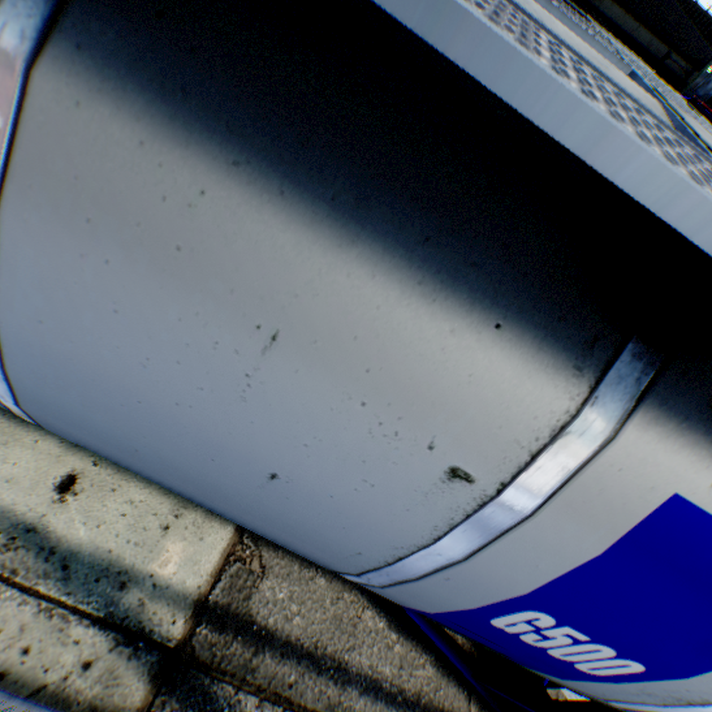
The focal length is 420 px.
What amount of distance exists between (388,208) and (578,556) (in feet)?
3.96

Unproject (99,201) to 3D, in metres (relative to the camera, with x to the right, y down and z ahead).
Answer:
(-0.60, -0.36, 1.00)

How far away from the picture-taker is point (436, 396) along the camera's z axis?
1109mm

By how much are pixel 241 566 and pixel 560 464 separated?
7.65ft

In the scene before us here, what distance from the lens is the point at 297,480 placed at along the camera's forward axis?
4.55 ft

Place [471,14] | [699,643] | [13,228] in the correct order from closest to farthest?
1. [471,14]
2. [13,228]
3. [699,643]

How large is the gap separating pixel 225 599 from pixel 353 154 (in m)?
2.70

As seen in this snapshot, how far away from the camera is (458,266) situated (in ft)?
3.29

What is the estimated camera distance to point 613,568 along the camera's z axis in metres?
1.29

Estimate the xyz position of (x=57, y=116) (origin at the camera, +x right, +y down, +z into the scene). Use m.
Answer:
(-0.65, -0.53, 0.93)

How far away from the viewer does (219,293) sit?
1.06 meters

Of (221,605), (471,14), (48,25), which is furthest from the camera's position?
(221,605)

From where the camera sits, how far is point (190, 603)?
257 cm

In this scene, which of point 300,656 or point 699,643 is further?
point 300,656

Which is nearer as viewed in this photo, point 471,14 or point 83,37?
point 471,14

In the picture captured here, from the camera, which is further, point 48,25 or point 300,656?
point 300,656

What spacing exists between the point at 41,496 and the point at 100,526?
0.37m

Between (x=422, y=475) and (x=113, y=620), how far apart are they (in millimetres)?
2176

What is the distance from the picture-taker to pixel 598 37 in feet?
7.78

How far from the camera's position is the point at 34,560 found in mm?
2388

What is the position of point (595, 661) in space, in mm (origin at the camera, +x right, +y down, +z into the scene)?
(976, 1241, 1685)

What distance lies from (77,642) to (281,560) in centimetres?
112

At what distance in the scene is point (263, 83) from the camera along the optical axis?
914 mm
